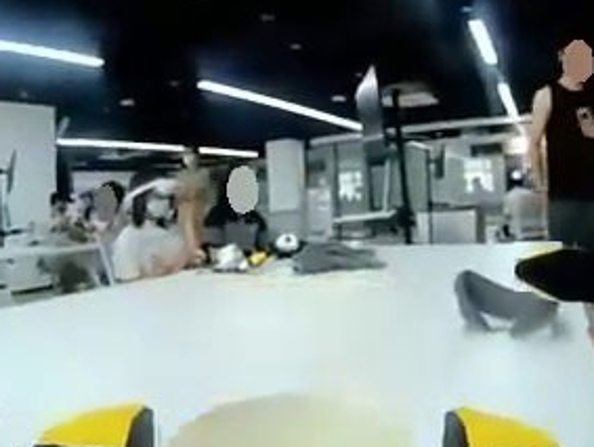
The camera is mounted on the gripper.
Q1. how far away is the surface at <221, 112> from the camera in this shot
A1. Around 5590 millimeters.

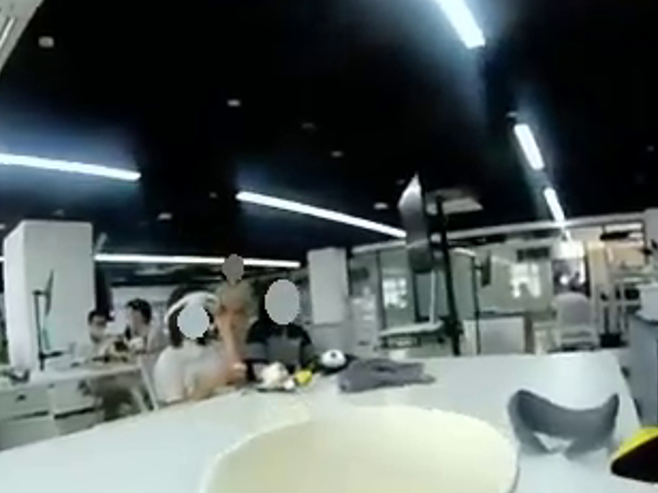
Q2. how far away is the surface at <304, 3> from the camera in this shot
A2. Around 2390 millimeters.

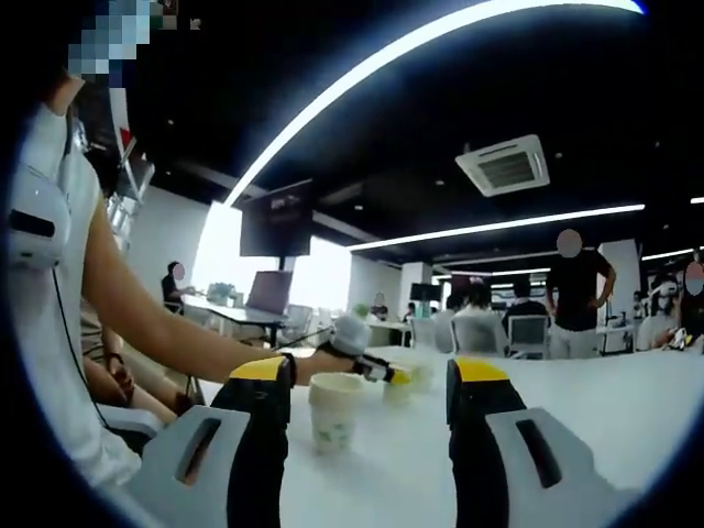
Q3. how far away is the surface at <244, 142> from the camera in this shot
A3. Around 2867 millimeters.

